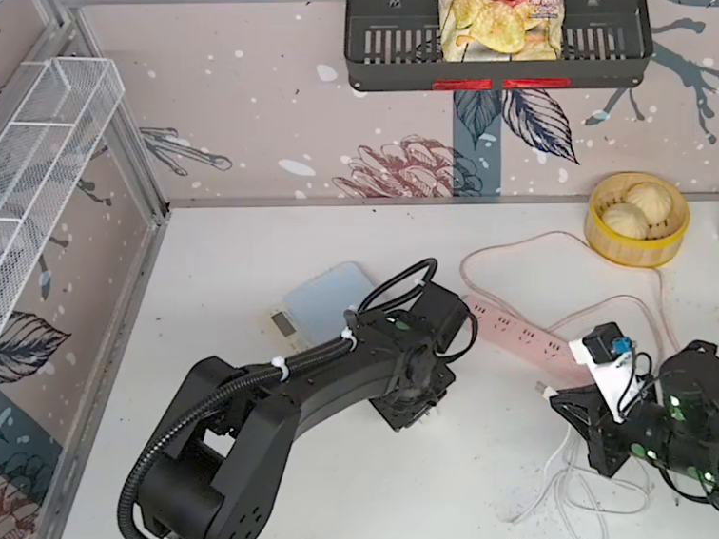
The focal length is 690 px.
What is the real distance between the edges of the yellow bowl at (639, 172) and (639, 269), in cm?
17.8
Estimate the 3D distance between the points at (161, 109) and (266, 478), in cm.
82.0
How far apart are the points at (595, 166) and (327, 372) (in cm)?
78.8
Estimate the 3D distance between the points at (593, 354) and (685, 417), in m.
0.11
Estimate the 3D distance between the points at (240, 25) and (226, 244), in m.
0.38
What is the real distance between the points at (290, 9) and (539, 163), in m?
0.49
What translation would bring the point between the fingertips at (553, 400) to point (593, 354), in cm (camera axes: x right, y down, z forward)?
2.5, -6.7, -10.3
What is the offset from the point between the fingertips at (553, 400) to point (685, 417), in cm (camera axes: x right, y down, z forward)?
8.9, -2.1, -17.6
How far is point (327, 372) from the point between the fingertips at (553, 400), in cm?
29.6
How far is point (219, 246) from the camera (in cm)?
120.2
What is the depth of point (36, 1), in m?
0.94
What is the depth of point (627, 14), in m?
0.95
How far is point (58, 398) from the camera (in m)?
0.99
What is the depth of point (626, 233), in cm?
110.9
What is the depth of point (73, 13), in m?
0.97
